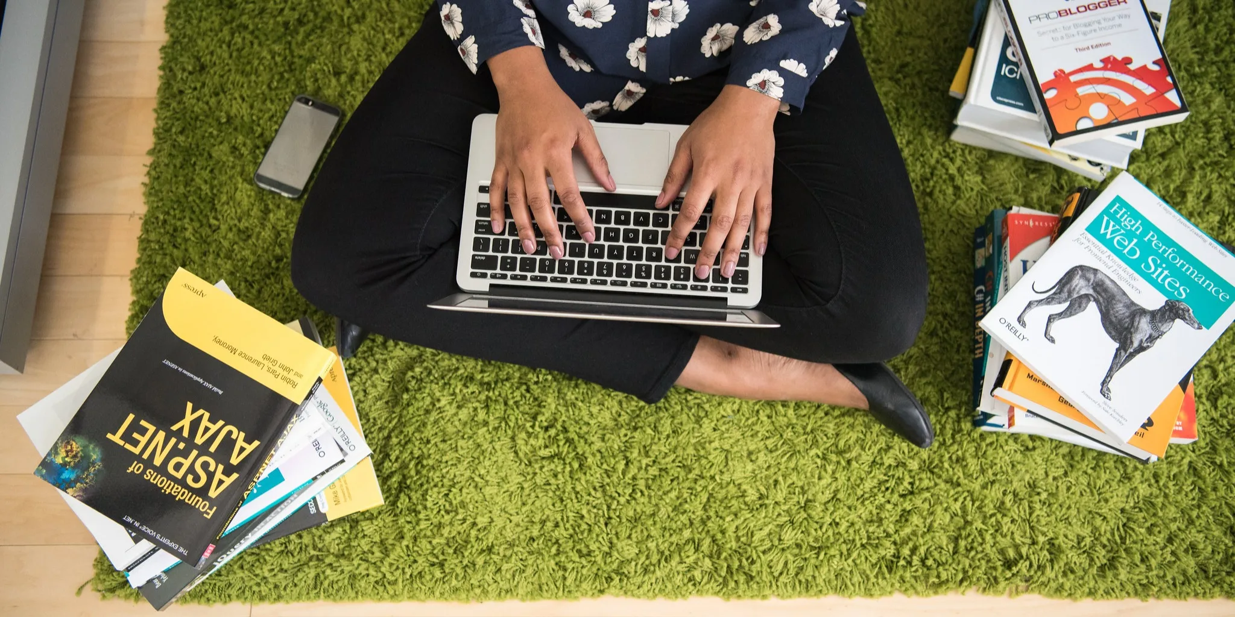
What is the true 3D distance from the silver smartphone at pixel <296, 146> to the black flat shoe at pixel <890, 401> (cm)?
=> 75.7 cm.
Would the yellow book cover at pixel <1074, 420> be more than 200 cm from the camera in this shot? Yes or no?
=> No.
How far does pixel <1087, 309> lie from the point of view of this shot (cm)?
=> 97.3 cm.
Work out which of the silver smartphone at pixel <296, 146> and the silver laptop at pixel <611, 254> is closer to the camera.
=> The silver laptop.
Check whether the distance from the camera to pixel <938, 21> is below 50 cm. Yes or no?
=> No.
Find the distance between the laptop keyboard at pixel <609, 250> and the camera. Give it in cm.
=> 85.9 cm.
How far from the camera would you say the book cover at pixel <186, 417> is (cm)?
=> 91.5 cm.
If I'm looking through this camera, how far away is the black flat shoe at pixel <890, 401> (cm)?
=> 100.7 cm.
